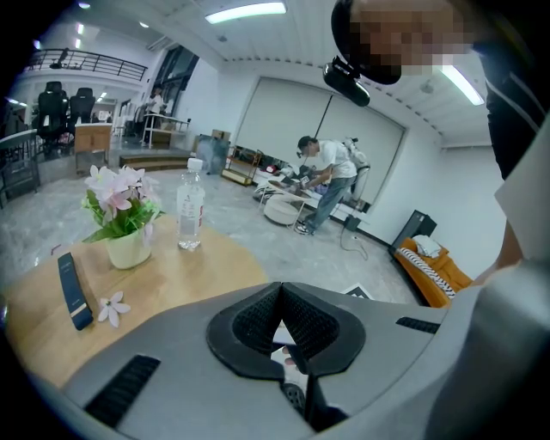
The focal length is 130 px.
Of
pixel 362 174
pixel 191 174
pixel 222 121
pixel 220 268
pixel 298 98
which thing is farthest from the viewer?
pixel 222 121

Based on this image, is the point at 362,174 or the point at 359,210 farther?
the point at 359,210

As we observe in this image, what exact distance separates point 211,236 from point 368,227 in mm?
3109

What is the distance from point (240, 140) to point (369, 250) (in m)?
3.632

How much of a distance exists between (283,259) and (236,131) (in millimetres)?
3059

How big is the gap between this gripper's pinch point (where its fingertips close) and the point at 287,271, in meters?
0.955

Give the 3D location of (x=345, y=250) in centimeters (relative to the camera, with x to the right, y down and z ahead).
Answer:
(88.8, 42.8, 168.4)

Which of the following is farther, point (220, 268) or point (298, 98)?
point (298, 98)

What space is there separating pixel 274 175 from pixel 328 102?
79.56 inches

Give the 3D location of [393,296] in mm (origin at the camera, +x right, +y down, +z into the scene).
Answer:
(1291, 881, 1097)

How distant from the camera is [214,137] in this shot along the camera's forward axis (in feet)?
7.284

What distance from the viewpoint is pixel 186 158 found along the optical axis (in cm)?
255.5

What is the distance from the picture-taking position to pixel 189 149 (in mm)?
2910

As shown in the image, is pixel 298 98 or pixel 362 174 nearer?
pixel 362 174

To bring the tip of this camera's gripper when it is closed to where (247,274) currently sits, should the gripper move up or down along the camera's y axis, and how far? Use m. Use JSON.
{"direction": "down", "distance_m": 0.087}

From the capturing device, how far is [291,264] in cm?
109.7

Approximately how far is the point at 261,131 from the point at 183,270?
10.597 ft

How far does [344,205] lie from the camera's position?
268.6 centimetres

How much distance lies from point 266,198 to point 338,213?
1.651 metres

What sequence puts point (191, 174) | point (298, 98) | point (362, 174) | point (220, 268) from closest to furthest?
point (191, 174)
point (220, 268)
point (362, 174)
point (298, 98)

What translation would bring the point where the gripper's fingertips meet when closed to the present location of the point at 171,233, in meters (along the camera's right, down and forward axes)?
(-0.328, -0.014, 0.206)

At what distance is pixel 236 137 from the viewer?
2.765 metres

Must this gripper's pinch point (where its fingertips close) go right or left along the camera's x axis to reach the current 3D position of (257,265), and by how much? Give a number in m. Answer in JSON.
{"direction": "left", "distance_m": 0.075}

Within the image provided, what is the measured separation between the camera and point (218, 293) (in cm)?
24.1

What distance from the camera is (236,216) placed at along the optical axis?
4.783 feet

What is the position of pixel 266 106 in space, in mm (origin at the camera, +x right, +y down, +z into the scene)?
(-323, -2596, 2416)

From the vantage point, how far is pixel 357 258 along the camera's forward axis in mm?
1603
